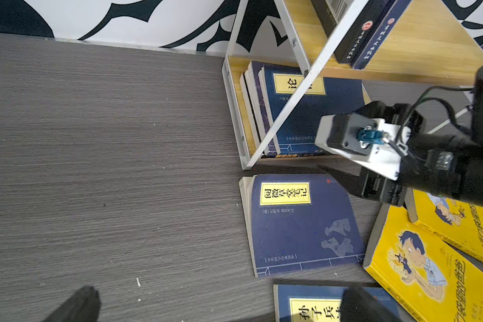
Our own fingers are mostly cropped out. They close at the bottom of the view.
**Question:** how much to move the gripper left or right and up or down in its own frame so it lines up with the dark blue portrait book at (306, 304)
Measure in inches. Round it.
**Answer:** 5 right and 9 down

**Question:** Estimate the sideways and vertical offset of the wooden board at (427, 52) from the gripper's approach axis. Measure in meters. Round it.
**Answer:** 0.25 right and 0.06 up

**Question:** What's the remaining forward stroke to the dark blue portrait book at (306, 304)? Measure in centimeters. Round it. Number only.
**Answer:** 15

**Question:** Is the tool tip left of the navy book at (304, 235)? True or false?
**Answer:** True

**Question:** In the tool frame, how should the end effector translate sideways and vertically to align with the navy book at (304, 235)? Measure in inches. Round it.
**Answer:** 5 right and 7 down

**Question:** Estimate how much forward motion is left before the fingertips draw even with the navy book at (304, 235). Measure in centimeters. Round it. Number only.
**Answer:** 22

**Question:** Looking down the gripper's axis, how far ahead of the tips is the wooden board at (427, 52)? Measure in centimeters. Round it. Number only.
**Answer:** 25

